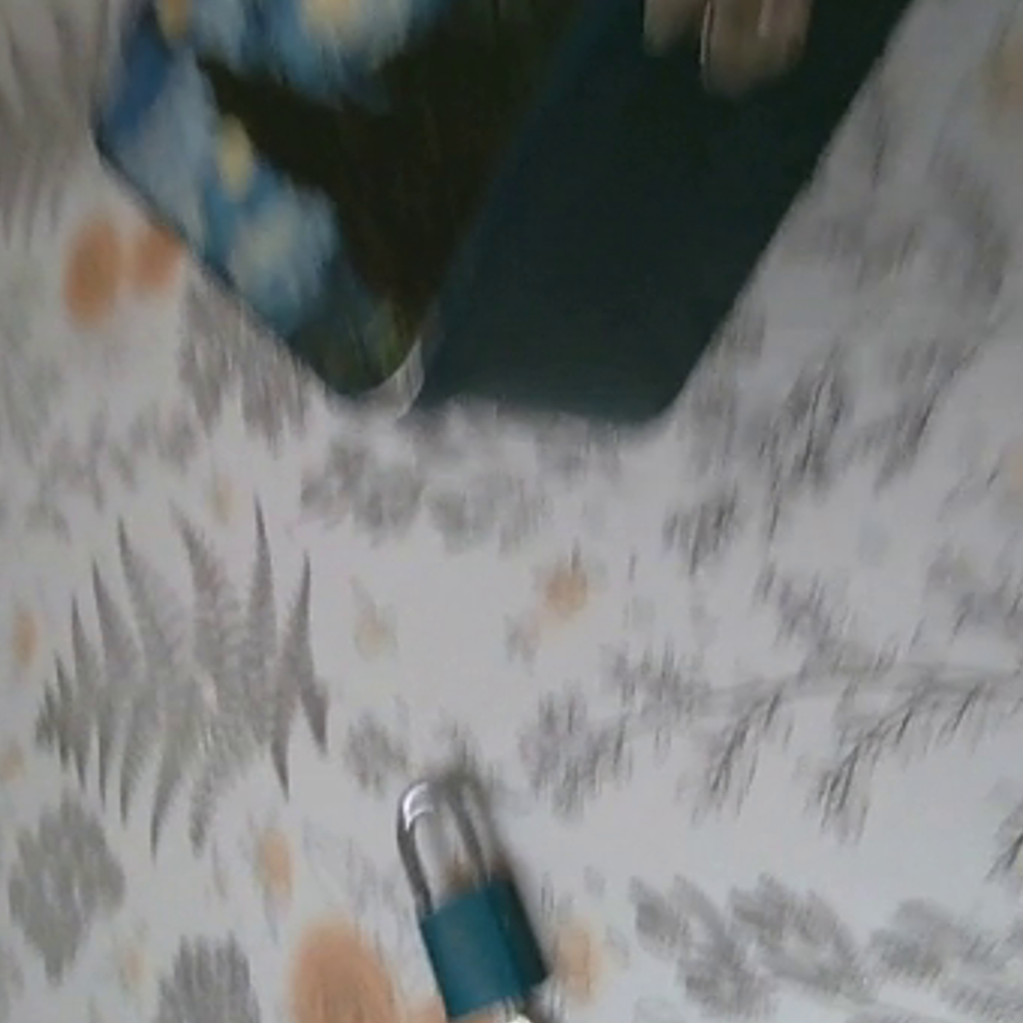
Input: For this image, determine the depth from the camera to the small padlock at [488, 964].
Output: The small padlock at [488, 964] sits about 9.5 inches away.
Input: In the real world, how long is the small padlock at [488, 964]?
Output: Estimated 2.0 inches.
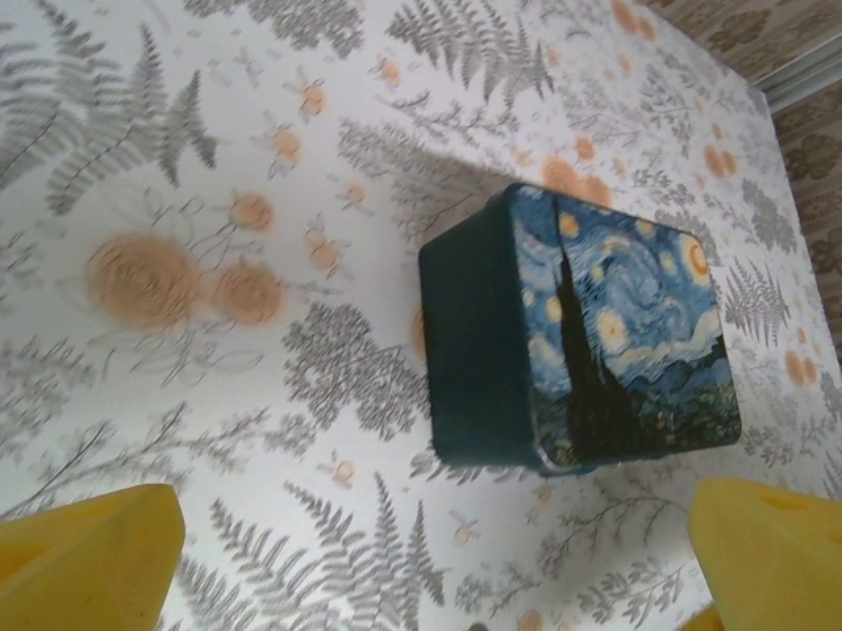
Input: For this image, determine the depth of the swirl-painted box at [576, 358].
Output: The swirl-painted box at [576, 358] sits about 8.9 inches away.
